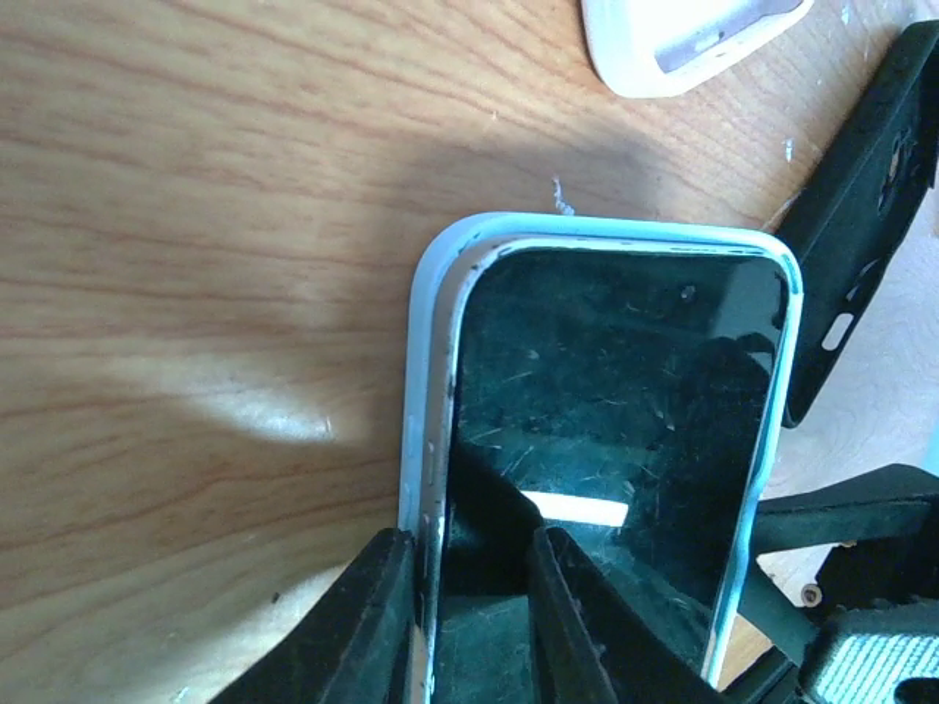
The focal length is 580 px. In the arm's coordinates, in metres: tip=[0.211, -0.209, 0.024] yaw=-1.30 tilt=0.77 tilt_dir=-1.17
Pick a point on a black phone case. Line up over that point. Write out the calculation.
Black phone case: pixel (845, 226)
Spot straight below the gripper: (472, 563)
Gap right in the picture ≈ 0.199 m
Gap up in the picture ≈ 0.036 m
Picture right, in the arm's axes = (cos(yaw), sin(yaw)) = (cos(-1.30), sin(-1.30)) = (0.267, -0.964)
Picture up, in the arm's axes = (-sin(yaw), cos(yaw)) = (0.964, 0.267)
Move = gap right * picture right + gap up * picture up = 0.199 * (0.267, -0.964) + 0.036 * (0.964, 0.267) = (0.088, -0.182) m
Goal = tip + move = (0.211, -0.209) + (0.088, -0.182) = (0.299, -0.391) m
Distance to move = sqrt(0.088^2 + (-0.182)^2) = 0.202 m
Already lined up (within 0.02 m)? 0.202 >= 0.02, so no
